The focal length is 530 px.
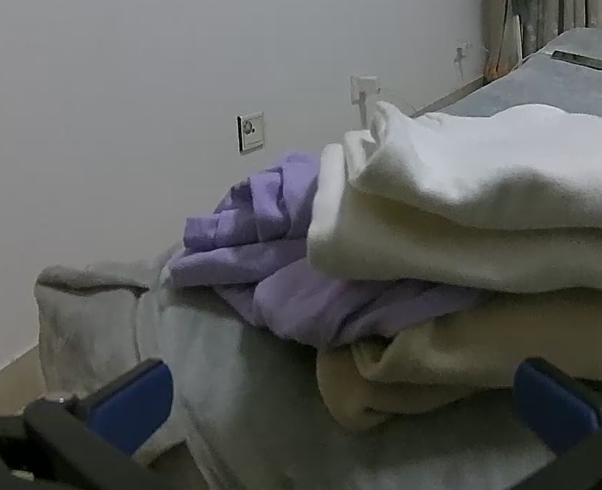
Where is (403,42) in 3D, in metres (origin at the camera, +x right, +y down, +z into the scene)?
(0.373, -0.758, 1.836)

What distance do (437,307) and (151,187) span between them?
100.0cm

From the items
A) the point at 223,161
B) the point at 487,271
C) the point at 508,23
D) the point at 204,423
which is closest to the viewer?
the point at 487,271

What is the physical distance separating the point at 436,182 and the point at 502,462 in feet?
0.47

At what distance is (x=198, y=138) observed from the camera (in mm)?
1195

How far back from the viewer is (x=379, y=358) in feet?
0.74

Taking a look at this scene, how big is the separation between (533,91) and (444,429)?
0.74 m

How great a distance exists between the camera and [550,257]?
0.637 feet

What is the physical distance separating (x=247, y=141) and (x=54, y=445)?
4.224 feet

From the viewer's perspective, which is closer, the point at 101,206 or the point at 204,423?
the point at 204,423

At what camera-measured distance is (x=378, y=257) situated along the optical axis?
20.1 cm

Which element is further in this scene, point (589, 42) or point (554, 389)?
point (589, 42)

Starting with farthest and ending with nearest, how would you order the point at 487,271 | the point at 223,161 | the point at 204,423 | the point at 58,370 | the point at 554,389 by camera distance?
the point at 223,161 → the point at 58,370 → the point at 204,423 → the point at 487,271 → the point at 554,389

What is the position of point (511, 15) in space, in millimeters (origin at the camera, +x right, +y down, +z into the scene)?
(1057, -1179, 2337)

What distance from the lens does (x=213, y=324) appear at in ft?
1.05

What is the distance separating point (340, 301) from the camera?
0.754 ft

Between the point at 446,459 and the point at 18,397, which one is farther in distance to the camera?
the point at 18,397

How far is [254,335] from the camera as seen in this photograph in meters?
0.31

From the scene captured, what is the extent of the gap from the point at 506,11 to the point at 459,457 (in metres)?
2.67

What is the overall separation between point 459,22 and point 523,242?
2.35 meters

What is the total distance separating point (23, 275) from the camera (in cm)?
92.2

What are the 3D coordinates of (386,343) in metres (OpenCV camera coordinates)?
(0.038, 0.044, 0.231)

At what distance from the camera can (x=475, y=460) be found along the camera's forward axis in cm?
23.1
